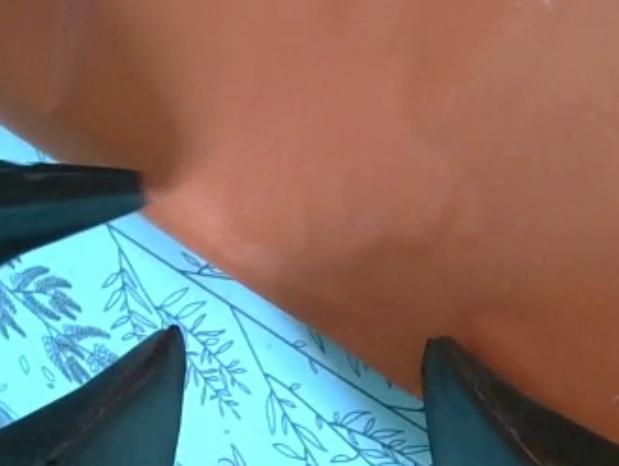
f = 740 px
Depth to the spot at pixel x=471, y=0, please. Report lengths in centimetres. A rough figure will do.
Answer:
14 centimetres
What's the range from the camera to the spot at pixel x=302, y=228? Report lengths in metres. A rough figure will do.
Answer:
0.16 metres
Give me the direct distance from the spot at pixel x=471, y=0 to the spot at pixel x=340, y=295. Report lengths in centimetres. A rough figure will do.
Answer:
6 centimetres
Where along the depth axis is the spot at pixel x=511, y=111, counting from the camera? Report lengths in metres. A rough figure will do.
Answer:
0.14 metres
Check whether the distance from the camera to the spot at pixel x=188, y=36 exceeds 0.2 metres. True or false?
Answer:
false
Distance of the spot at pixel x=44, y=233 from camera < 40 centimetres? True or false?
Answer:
true
